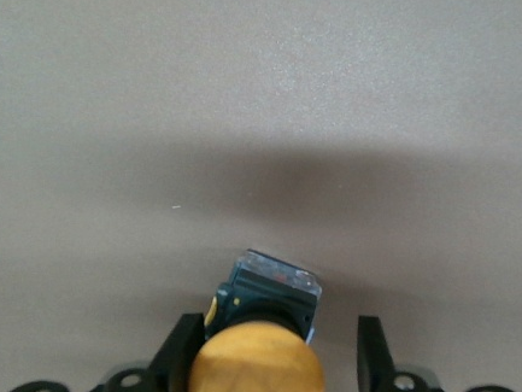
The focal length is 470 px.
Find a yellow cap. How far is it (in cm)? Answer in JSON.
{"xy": [256, 386], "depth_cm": 12.2}
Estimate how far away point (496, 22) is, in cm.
19.4
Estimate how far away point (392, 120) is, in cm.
19.9
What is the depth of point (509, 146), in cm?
19.8
